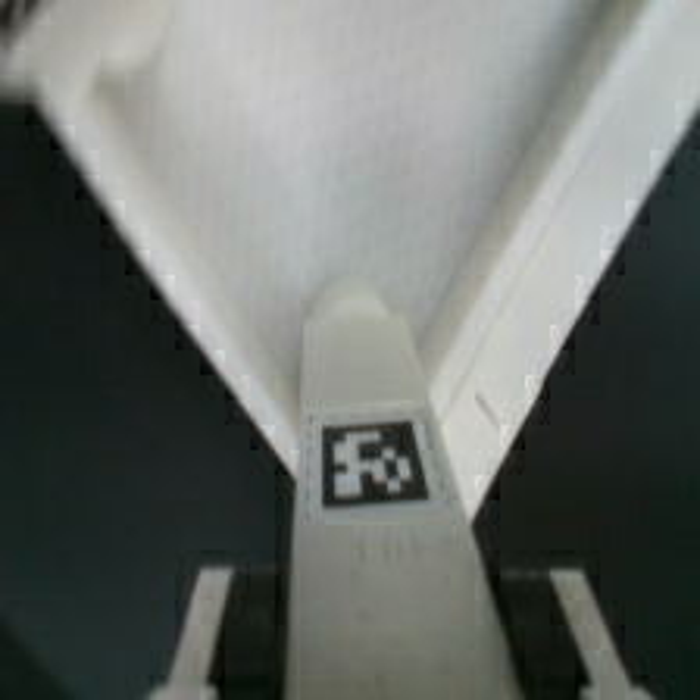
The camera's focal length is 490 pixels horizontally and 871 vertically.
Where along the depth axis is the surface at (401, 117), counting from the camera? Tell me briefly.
About 171 millimetres.
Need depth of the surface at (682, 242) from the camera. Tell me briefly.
Depth: 191 millimetres.
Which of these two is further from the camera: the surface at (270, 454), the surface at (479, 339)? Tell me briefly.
the surface at (270, 454)
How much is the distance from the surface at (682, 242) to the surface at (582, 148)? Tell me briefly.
Best guess: 68 millimetres.
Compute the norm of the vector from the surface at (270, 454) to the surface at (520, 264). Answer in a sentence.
I get 96 millimetres.
